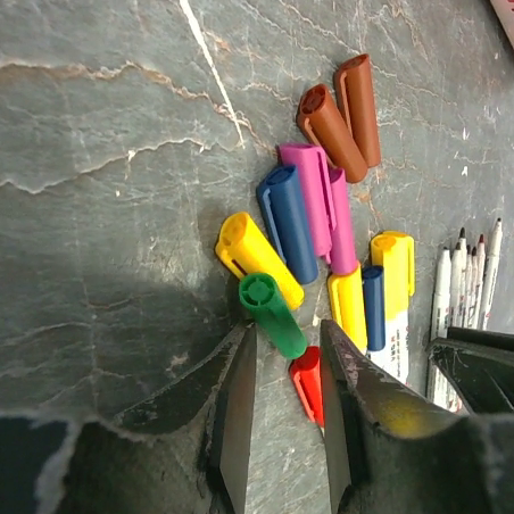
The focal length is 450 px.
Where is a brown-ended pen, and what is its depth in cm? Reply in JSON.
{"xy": [321, 122], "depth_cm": 14.9}
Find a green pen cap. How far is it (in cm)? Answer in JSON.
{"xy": [259, 295], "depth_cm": 13.7}
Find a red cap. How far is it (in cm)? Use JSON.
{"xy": [305, 369], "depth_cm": 16.9}
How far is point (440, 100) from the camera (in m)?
0.25
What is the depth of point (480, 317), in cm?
37.1
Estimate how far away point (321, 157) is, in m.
0.15
